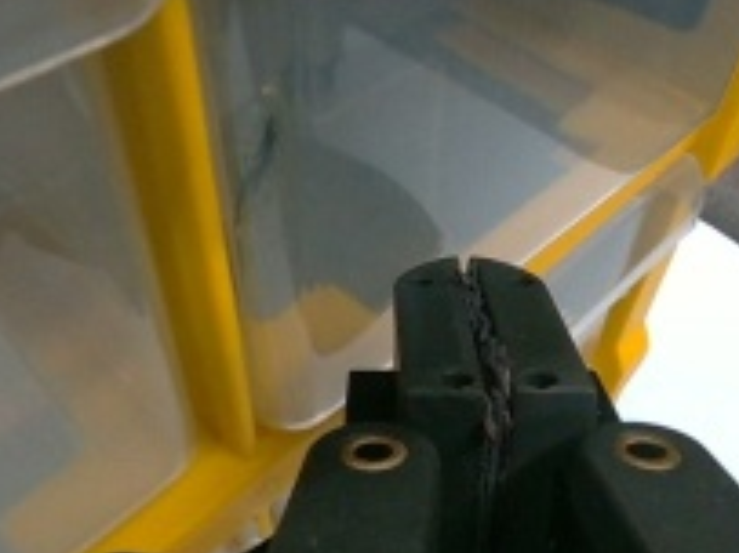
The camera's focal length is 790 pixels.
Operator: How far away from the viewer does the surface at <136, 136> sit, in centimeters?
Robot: 7.0 cm
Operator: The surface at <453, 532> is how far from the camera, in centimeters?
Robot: 8.2 cm
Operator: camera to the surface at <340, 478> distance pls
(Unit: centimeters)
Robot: 7.1 cm
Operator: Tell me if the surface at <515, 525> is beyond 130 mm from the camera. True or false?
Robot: false
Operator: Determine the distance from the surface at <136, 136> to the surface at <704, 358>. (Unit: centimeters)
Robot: 36.9 cm
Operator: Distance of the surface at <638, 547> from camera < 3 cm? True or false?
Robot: false
